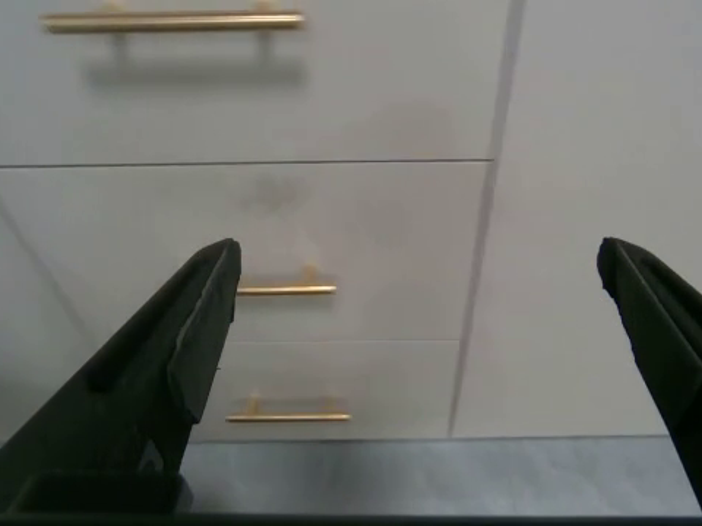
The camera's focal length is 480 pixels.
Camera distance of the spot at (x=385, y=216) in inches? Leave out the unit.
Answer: 16
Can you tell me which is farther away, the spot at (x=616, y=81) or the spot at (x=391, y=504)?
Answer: spot at (x=391, y=504)
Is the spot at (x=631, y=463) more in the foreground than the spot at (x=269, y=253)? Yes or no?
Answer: No
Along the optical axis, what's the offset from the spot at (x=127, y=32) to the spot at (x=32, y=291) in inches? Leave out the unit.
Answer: 8
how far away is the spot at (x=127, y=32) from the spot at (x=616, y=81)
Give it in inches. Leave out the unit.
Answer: 12
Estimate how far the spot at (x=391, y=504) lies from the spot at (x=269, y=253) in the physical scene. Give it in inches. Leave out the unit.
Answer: 18
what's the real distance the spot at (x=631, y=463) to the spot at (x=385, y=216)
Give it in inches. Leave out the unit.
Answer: 22
